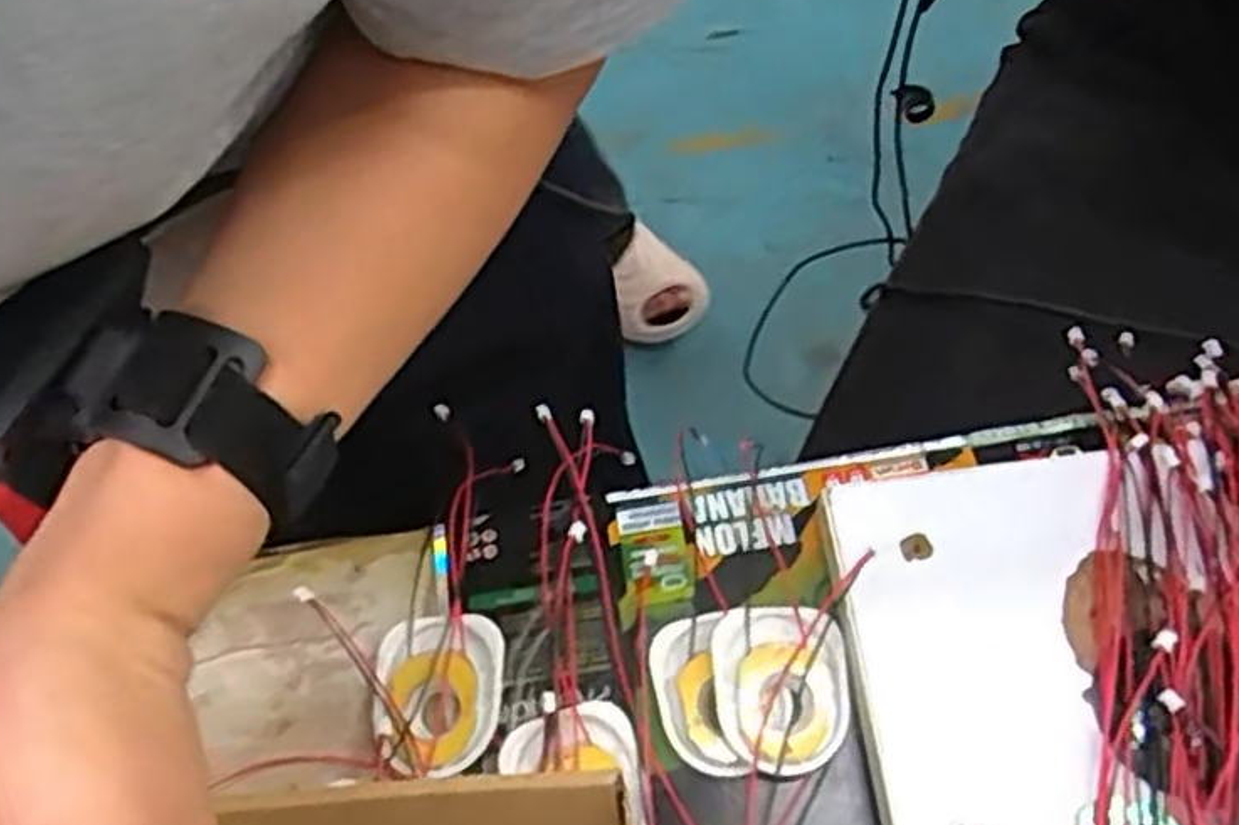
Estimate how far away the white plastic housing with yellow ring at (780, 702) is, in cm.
39.4
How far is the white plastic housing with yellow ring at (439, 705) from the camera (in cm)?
40.0
